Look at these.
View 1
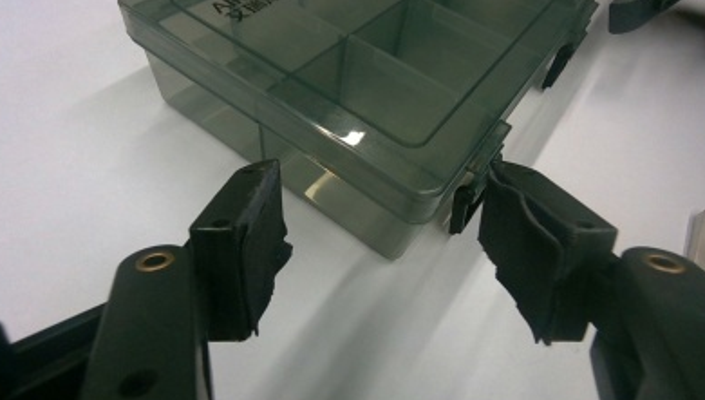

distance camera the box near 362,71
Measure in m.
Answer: 0.156 m.
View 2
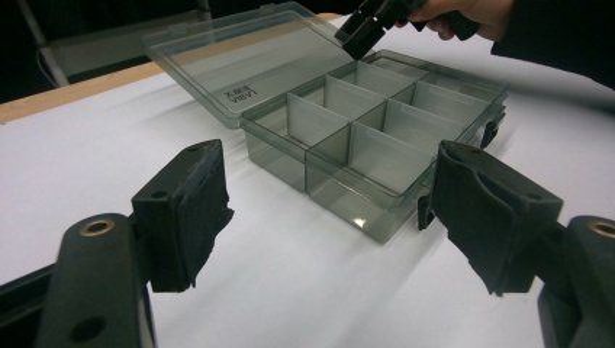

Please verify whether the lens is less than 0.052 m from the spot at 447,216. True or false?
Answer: False.
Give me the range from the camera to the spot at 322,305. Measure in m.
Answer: 0.162 m.
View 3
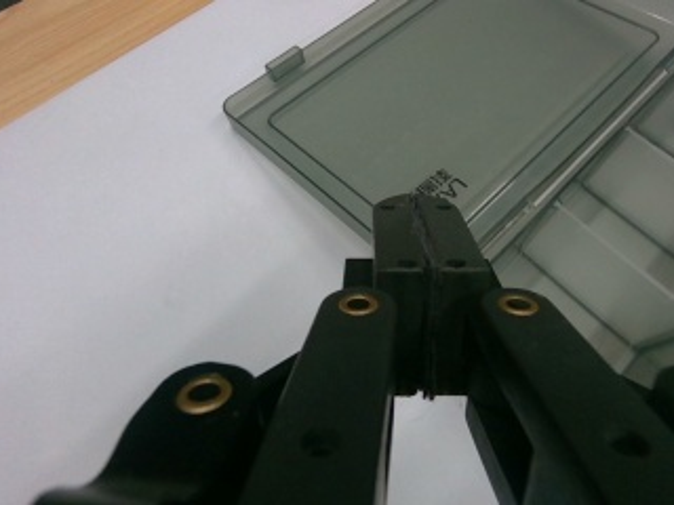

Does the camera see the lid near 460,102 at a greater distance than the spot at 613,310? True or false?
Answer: True.
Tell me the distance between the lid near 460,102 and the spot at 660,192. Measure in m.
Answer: 0.102 m.
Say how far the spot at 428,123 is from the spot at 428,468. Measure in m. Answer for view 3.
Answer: 0.156 m.
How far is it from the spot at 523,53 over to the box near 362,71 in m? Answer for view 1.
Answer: 0.064 m.
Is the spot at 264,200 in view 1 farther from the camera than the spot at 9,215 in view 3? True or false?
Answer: False.
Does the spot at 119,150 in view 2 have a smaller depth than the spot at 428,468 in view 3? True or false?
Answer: False.
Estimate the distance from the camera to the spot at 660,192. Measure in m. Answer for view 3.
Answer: 0.175 m.
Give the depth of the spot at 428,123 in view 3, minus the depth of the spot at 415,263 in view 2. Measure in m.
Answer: 0.042 m.
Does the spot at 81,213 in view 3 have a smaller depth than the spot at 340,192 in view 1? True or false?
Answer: False.
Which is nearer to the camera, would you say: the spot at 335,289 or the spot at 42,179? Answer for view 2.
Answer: The spot at 335,289.
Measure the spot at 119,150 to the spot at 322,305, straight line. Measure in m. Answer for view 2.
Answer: 0.215 m.
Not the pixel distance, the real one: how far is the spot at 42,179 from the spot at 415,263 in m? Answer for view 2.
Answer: 0.272 m.
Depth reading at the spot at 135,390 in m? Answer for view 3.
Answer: 0.181 m.
